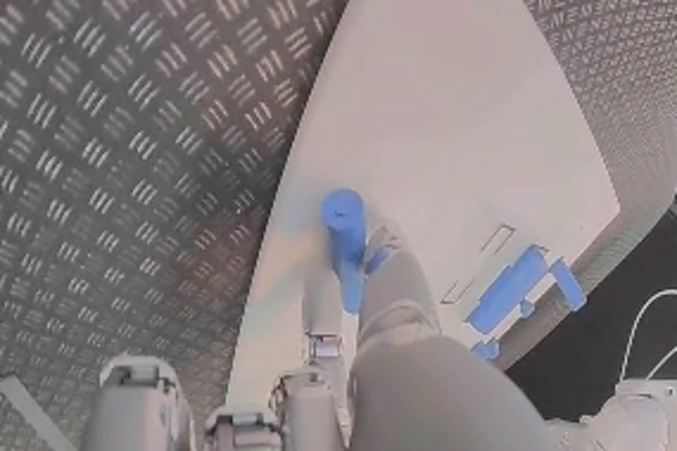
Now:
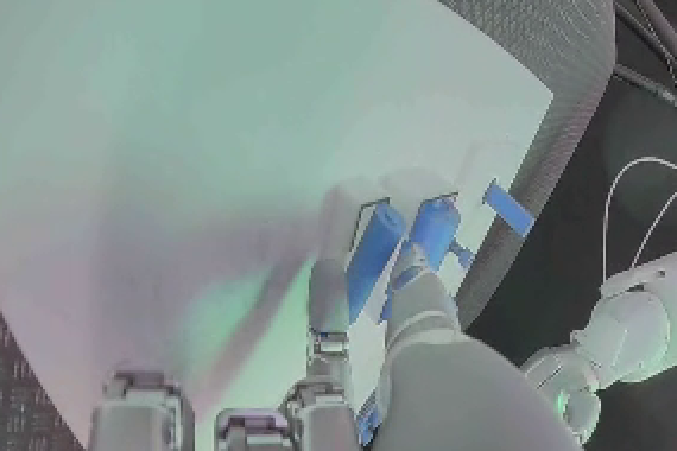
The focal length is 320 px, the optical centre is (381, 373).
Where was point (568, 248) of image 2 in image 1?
[592, 346]
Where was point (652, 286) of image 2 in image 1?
[659, 398]
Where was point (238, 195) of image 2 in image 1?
[447, 175]
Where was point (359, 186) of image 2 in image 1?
[496, 213]
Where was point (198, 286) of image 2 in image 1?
[396, 217]
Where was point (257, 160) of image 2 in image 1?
[466, 161]
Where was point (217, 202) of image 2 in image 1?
[437, 171]
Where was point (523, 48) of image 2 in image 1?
[614, 165]
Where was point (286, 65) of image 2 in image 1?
[504, 115]
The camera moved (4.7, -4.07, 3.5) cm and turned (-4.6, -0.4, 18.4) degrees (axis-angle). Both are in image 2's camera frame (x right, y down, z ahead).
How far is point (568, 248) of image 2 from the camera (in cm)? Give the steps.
Same point in image 1: (592, 346)
Lens distortion: too large to triangulate
Estimated depth ≈ 67.1 cm
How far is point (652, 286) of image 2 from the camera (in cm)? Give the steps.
Same point in image 1: (659, 398)
Lens distortion: too large to triangulate
Estimated depth ≈ 31.4 cm
